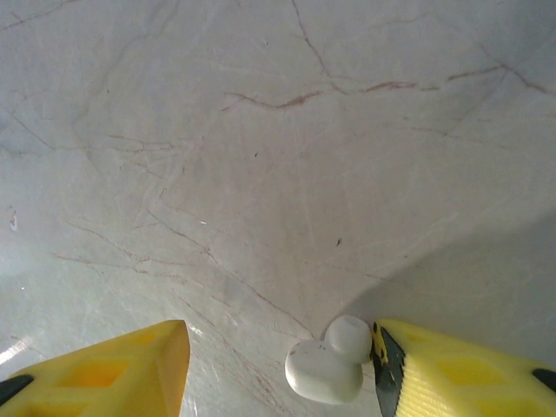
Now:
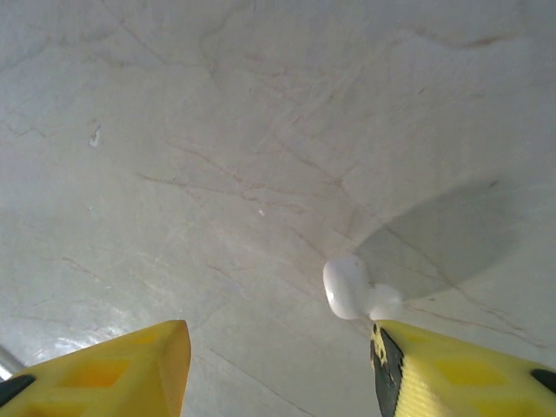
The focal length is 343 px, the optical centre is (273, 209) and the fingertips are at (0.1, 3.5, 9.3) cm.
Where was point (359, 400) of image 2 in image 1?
out of view
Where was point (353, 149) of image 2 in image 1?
[212, 218]
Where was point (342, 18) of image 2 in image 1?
[177, 92]
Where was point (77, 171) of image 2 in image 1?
[6, 254]
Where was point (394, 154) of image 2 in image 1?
[247, 219]
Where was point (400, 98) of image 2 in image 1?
[240, 163]
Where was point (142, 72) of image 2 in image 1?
[36, 159]
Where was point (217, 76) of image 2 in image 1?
[92, 157]
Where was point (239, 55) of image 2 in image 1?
[105, 135]
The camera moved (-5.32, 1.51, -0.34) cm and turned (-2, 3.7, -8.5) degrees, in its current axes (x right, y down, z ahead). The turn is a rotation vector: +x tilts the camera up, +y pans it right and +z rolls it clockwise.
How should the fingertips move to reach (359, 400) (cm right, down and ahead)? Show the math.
In image 1: out of view, so can't triangulate
Depth by eye ≈ 12.6 cm
Right of the camera = (x - centre x) × depth / focal length = (359 - 273) × 12.6 / 343 = 3.2 cm
Down from the camera = (y - centre y) × depth / focal length = (400 - 209) × 12.6 / 343 = 7.0 cm
From the fingertips = (right, down, depth) - fingertips = (3.2, 7.0, 12.6) - (0.1, 3.5, 9.3) = (3.1, 3.5, 3.3) cm
Between the fingers? no
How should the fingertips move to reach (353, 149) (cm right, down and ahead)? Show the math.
In image 1: (212, 218)
Lens distortion: small
Corrected for the turn = (212, 218) rotated by (2, -3.7, 8.5) degrees = (189, 195)
Parallax in x = 189 - 353 = -164 px
Pixels from centre = 189 - 273 = -84 px
Depth = (focal length × move right - pixels from centre × move ahead) / parallax = (343 × (-5.32) - (-84) × (-0.34)) / (-164) = (-1824.76 - 28.56) / (-164) = -1853.32 / (-164) = 11.3 cm
Right of the camera = (x - centre x) × depth / focal length = (353 - 273) × 11.3 / 343 = 2.6 cm
Down from the camera = (y - centre y) × depth / focal length = (149 - 209) × 11.3 / 343 = -2.0 cm
From the fingertips = (right, down, depth) - fingertips = (2.6, -2.0, 11.3) - (0.1, 3.5, 9.3) = (2.5, -5.5, 2.0) cm
Between the fingers? no
